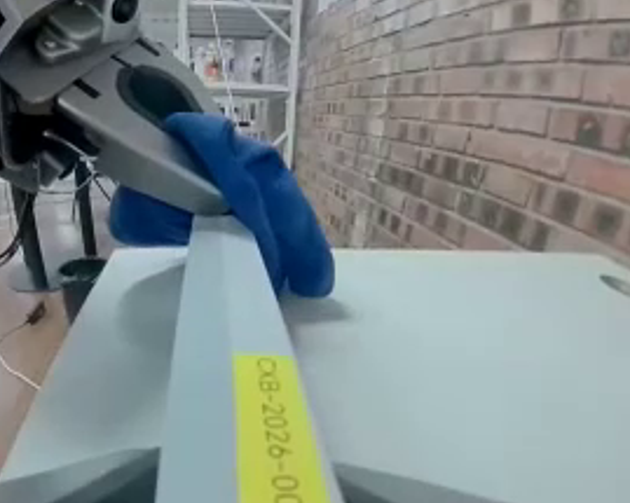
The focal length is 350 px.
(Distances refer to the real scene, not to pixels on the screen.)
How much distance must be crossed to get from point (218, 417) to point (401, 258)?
10.68 inches

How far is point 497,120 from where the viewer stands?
635 millimetres

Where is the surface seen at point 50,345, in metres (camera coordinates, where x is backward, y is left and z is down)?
(-1.108, 1.027, 0.366)

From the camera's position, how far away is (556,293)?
30.0 centimetres

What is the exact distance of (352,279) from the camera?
0.886 feet

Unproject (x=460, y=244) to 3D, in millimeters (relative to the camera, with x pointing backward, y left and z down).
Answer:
(-743, -306, -16)

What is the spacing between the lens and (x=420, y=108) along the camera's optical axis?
861 millimetres

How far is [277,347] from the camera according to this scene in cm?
9.9

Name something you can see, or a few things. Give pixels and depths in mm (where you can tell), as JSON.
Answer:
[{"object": "blue cloth", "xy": [244, 204], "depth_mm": 170}, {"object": "yellow label", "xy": [277, 459]}]

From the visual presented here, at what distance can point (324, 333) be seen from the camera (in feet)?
0.655

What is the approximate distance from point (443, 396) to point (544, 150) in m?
0.544

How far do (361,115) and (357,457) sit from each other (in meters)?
1.174

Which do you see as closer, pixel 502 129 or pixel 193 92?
pixel 193 92

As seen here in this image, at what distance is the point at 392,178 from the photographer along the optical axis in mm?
1003

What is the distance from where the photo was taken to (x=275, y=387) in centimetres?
8.8

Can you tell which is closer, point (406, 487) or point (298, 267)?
point (406, 487)

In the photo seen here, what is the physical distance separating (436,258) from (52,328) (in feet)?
4.966

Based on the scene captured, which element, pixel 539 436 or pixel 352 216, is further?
pixel 352 216
